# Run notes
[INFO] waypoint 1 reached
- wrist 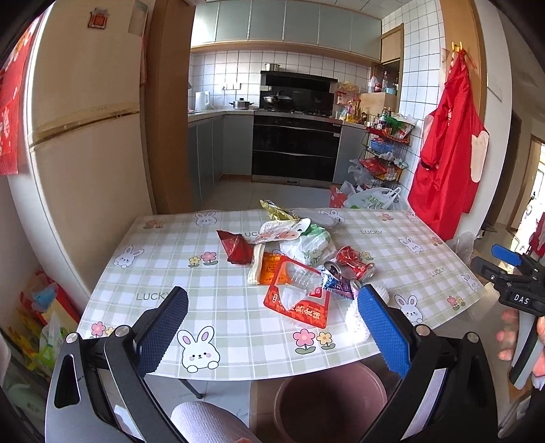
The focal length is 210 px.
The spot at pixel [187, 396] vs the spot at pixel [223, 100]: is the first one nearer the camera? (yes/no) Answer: Yes
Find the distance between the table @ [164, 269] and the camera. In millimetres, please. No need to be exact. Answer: 477 millimetres
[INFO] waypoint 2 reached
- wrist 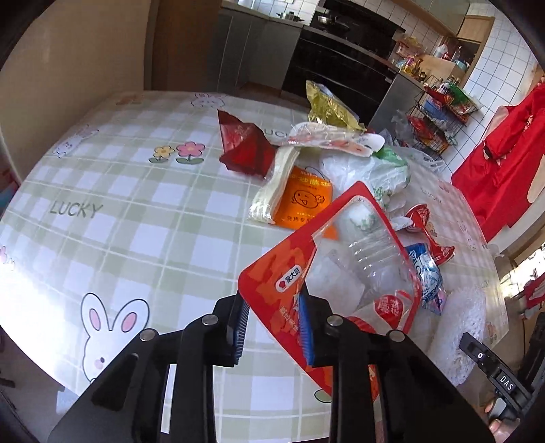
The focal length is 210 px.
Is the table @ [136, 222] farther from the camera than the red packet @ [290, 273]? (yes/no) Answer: Yes
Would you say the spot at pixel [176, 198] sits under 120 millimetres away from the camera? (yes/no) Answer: No
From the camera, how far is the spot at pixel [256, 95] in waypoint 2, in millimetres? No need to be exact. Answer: 1612 millimetres
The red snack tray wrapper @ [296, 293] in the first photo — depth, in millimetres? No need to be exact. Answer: 434 millimetres
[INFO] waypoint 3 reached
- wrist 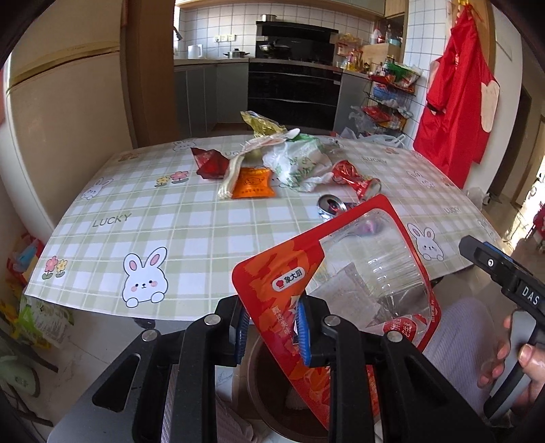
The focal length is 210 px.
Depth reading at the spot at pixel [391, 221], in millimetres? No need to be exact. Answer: 137 millimetres
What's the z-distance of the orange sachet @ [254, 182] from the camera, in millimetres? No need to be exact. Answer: 393 millimetres
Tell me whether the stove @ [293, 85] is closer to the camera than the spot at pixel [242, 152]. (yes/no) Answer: No
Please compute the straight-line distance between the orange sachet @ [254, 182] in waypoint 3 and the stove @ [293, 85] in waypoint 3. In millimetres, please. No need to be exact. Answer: 1869 millimetres
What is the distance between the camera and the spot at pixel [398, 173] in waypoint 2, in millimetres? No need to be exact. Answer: 234 millimetres
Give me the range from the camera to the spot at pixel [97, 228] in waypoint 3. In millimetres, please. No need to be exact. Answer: 299 millimetres
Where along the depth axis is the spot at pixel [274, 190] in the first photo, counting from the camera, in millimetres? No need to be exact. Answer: 2169 millimetres
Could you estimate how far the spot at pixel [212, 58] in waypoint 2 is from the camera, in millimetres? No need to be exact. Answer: 840 millimetres
